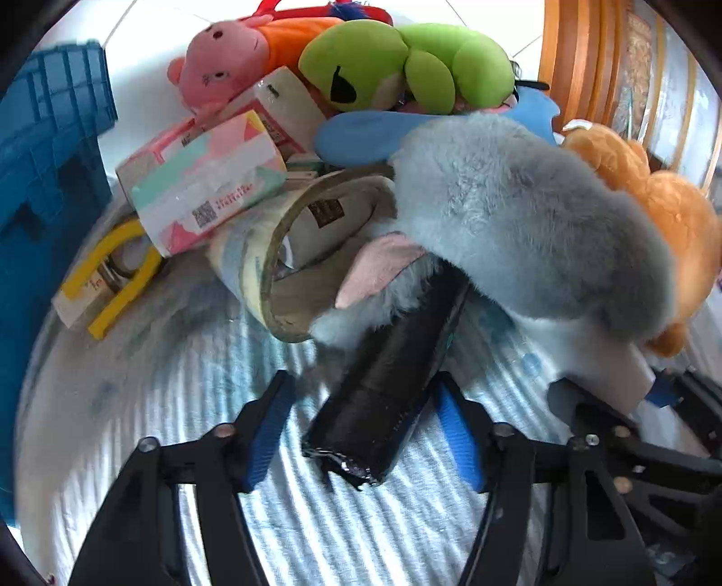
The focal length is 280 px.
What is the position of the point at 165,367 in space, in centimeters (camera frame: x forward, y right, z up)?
(14.0, -12.3, -3.9)

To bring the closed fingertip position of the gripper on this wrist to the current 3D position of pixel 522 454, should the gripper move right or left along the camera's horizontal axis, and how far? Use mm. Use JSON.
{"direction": "right", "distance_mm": 46}

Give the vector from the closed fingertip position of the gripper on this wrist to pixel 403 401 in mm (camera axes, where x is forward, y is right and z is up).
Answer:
(-38, 15, 1)

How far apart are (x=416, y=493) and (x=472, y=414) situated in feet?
0.169

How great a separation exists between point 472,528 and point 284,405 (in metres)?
0.103

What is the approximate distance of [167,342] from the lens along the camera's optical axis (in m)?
0.151

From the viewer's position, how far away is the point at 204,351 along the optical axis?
0.481ft

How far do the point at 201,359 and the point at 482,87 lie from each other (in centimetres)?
26.6

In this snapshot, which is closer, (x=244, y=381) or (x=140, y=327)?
(x=244, y=381)

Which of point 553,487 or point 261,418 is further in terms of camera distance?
point 261,418

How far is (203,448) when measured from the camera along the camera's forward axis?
0.064 meters

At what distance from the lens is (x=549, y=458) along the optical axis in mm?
61

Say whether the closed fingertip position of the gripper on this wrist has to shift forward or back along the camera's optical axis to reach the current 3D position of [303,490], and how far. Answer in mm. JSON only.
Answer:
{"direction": "back", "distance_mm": 27}

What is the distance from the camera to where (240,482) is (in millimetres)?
59

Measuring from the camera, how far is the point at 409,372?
99 mm

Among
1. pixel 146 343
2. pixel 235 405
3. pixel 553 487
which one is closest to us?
pixel 553 487

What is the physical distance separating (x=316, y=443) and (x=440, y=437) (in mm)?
63

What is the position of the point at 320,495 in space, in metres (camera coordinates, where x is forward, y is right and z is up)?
(0.102, -0.018, -0.086)

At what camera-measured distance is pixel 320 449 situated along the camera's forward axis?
0.083 meters

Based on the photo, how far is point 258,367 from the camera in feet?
0.462

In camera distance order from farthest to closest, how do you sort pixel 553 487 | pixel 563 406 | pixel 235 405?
pixel 235 405 > pixel 563 406 > pixel 553 487

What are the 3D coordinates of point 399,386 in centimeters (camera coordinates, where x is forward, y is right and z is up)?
(9.5, 1.4, -2.9)

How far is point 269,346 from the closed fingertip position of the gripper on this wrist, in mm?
55

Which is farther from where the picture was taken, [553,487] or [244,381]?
[244,381]

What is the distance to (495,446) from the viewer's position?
0.224 ft

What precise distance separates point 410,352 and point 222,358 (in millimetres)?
107

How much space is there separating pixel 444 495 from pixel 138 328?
0.221 metres
